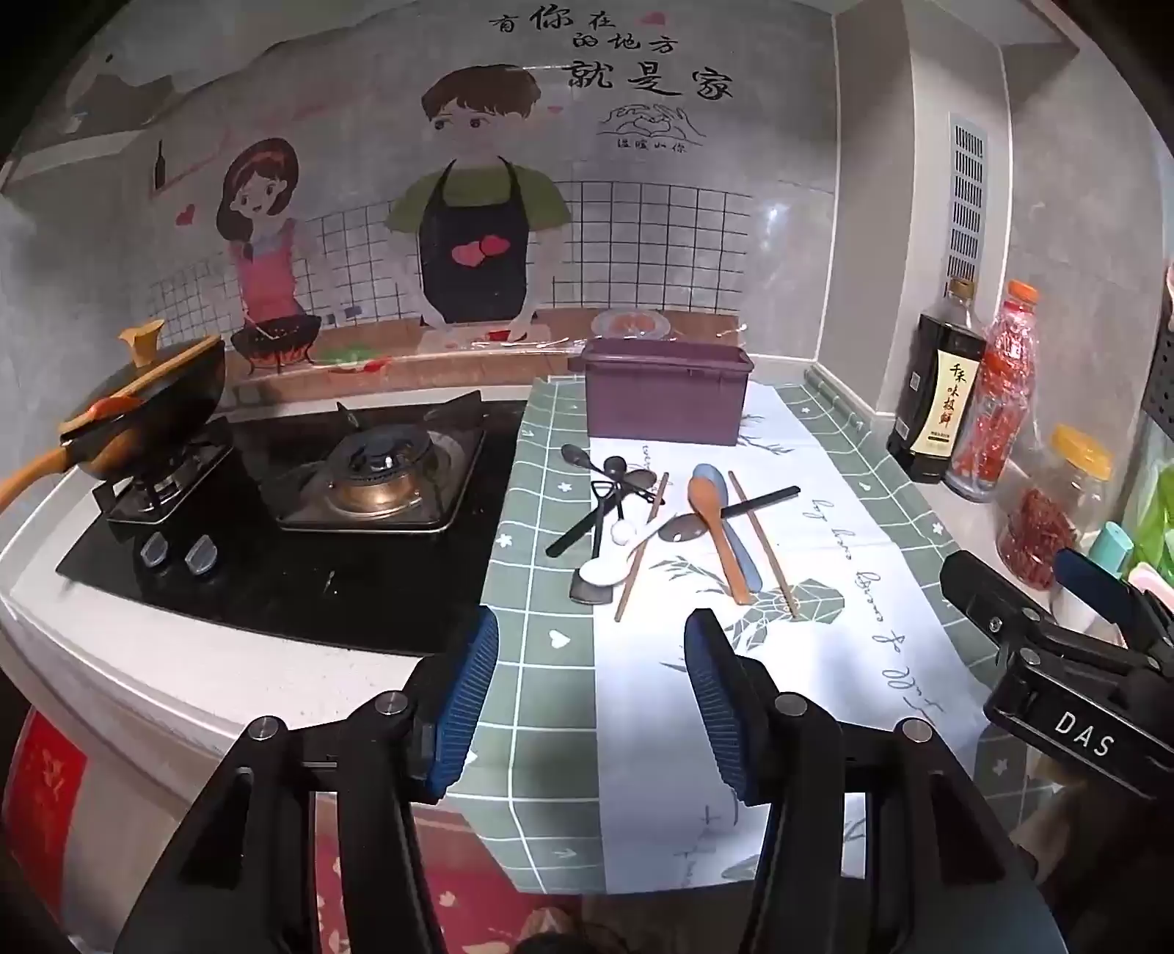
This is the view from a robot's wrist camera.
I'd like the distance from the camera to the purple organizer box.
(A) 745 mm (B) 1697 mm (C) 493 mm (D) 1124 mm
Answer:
C
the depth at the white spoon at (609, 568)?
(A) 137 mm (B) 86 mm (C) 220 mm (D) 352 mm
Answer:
D
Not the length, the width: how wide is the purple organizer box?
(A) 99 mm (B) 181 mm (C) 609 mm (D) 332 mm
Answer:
B
